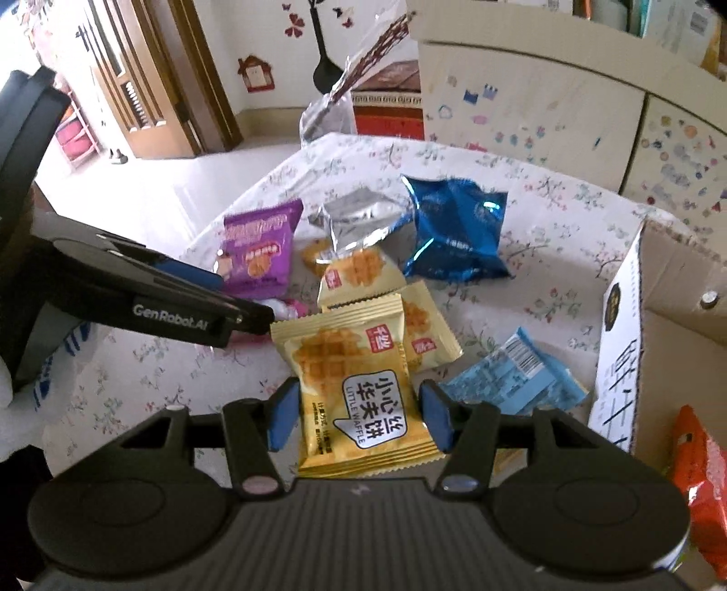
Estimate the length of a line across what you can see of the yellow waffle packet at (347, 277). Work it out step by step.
True size ≈ 6.2 cm
Edges: (320, 285), (396, 265)
Apparent size = √((396 − 320)² + (285 − 265)²) = 79 px
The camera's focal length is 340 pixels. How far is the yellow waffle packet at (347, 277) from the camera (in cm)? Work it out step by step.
Depth = focal length × true size / apparent size = 340 × 6.2 / 79 = 26.7 cm
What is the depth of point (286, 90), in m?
0.997
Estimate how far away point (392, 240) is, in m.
0.303
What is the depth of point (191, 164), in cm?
120.6
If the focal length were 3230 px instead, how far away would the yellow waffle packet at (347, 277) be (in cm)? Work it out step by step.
Depth = focal length × true size / apparent size = 3230 × 6.2 / 79 = 253.5 cm
